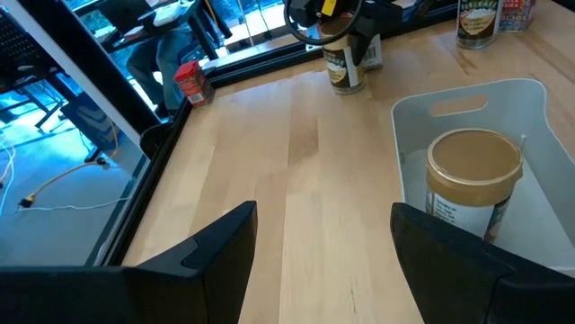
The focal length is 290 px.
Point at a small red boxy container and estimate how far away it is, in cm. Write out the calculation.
Location: (196, 88)
Endpoints: (182, 64), (206, 104)
Span in the image = √((206 − 182)² + (104 − 64)²) = 47 px
Real span ≈ 9.6 cm
Distance = focal length × real span / span in the image = 290 × 9.6 / 47 = 59.2 cm
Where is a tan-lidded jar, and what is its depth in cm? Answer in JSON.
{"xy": [473, 161], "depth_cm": 20.2}
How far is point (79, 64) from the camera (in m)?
1.088
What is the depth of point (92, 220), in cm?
198.0
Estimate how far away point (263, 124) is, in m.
0.516
